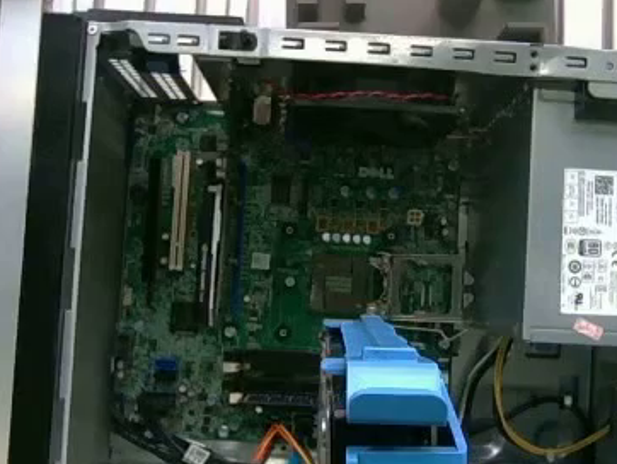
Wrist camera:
Measured from the camera, the farther of the surface at <58, 405> and the surface at <140, 166> is the surface at <140, 166>.
Looking through the camera, the surface at <408, 461> is about 11.1 centimeters away.
As the crow flies, the surface at <328, 149> to the surface at <207, 289> is 14.8 centimeters.
The direct distance between the surface at <58, 405> and the surface at <84, 309> works out to 8.5 centimeters.
